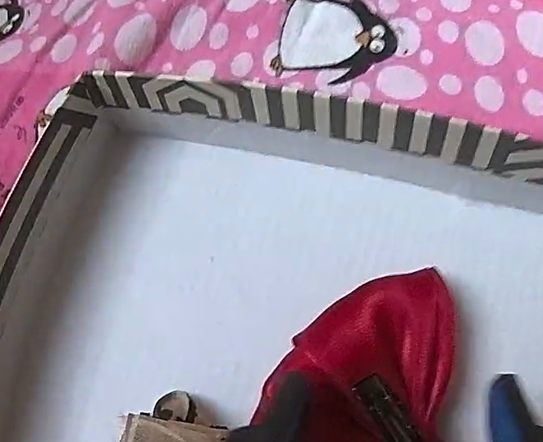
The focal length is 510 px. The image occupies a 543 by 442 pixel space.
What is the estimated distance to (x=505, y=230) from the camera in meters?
0.154

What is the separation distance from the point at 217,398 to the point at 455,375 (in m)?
0.072

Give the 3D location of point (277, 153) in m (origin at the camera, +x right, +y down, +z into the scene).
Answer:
(0.002, -0.024, 0.177)

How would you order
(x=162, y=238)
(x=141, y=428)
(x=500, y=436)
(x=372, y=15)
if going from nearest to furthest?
(x=500, y=436) < (x=141, y=428) < (x=162, y=238) < (x=372, y=15)

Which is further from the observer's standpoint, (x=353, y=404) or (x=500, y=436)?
(x=353, y=404)

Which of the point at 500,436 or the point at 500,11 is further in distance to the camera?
the point at 500,11

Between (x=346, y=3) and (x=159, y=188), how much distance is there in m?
0.111

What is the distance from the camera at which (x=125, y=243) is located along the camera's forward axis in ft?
0.570

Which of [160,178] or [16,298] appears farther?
[160,178]

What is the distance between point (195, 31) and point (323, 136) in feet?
0.299

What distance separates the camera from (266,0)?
0.214 m

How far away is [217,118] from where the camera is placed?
171mm

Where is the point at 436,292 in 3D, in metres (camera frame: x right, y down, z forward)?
(0.047, 0.020, 0.138)

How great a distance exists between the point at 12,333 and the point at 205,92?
0.101m

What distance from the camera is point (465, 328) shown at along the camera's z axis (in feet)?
0.468

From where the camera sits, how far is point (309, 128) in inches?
6.31

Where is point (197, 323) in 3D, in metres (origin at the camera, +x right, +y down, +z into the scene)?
(-0.024, 0.031, 0.157)

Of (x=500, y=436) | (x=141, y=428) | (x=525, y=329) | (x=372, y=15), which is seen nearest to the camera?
(x=500, y=436)

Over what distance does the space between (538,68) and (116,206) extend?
173mm

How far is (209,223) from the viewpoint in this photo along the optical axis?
0.564 ft

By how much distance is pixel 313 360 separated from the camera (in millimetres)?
130

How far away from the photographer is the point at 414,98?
0.607 ft

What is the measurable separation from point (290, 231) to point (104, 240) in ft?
0.222
